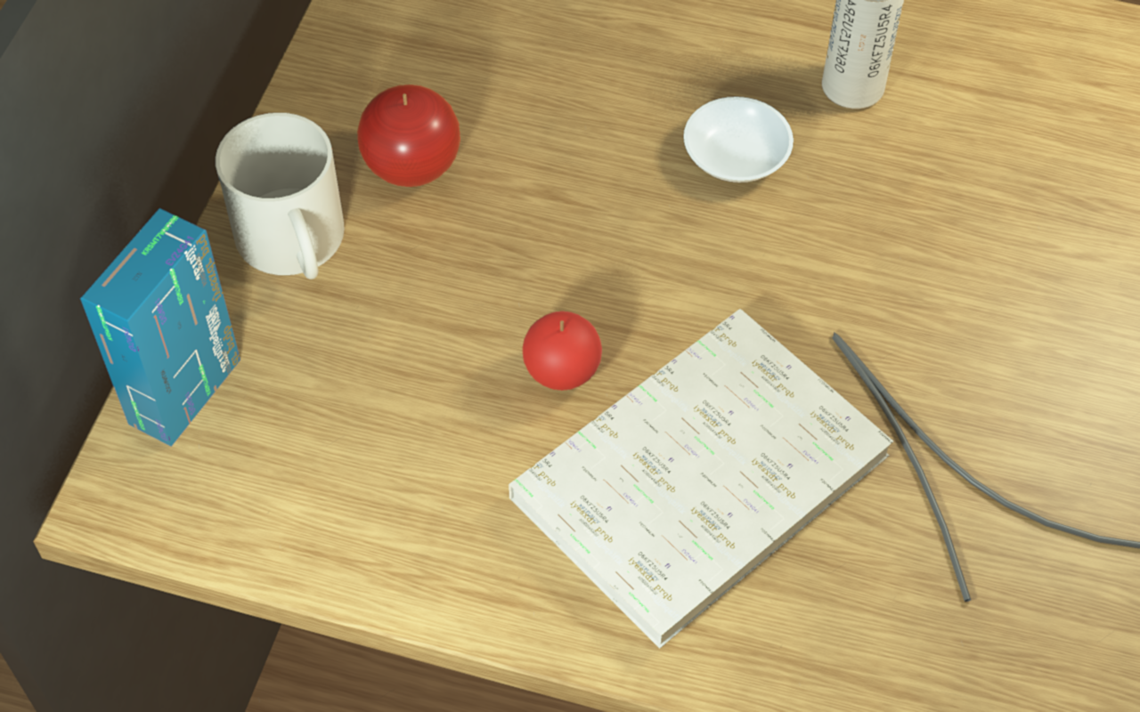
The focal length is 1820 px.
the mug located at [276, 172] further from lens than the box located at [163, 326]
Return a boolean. true
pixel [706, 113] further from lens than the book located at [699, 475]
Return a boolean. true
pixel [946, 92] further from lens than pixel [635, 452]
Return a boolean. true
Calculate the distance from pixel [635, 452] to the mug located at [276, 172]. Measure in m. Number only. 0.38
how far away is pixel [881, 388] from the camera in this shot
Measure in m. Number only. 1.37
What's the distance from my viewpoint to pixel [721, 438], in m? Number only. 1.33
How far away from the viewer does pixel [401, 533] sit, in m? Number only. 1.31
